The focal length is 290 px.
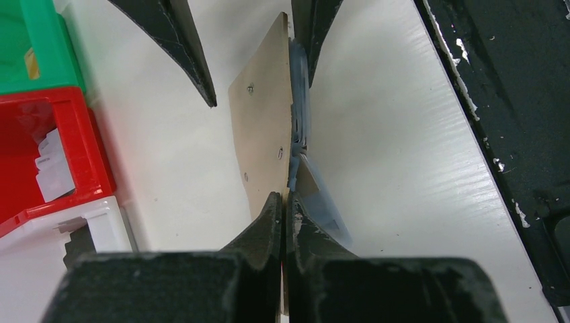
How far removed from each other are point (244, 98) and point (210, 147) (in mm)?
73

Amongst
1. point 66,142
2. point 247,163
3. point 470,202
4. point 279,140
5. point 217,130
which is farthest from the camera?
point 66,142

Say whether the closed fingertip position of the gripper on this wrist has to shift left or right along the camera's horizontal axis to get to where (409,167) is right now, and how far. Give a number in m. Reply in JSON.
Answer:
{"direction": "right", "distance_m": 0.083}

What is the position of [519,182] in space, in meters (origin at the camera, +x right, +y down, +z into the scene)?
(0.136, 0.012, 0.170)

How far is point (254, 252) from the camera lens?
0.078m

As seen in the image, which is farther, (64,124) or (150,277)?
(64,124)

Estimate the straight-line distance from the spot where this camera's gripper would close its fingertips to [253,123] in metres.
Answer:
0.070

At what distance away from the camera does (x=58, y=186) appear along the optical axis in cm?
33.4

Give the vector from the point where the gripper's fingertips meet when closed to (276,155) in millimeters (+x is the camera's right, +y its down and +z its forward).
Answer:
(-5, -22, 15)

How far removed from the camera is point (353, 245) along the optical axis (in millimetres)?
216

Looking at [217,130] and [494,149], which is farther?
[217,130]

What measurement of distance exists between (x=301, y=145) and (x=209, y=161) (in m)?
0.137

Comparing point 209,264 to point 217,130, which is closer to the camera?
point 209,264

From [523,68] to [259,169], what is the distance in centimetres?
16.6

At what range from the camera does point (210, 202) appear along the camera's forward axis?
0.882ft

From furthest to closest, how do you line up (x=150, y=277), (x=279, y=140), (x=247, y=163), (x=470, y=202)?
(x=247, y=163) > (x=470, y=202) > (x=279, y=140) > (x=150, y=277)

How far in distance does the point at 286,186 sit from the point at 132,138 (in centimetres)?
23.2

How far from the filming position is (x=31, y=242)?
1.154ft

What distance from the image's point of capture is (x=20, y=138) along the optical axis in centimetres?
33.5

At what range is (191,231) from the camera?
28.2 centimetres

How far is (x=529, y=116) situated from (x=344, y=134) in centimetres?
10.9

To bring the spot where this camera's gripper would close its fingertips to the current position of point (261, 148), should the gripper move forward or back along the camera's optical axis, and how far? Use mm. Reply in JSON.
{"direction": "forward", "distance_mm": 38}

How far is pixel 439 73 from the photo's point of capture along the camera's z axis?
0.184 meters

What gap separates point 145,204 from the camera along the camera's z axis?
0.306m

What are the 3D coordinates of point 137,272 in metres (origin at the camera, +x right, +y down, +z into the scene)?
(-0.017, 0.013, 0.033)

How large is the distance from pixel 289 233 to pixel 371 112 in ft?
0.447

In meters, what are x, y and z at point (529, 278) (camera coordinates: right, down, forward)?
(0.144, 0.070, 0.172)
